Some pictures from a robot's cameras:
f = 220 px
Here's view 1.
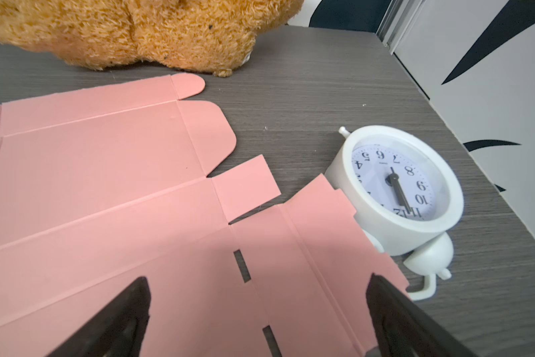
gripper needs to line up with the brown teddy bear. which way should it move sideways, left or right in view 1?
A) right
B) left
B
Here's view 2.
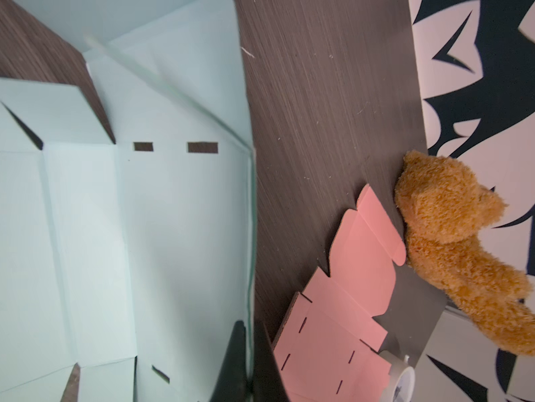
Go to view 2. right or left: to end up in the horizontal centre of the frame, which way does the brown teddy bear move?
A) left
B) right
A
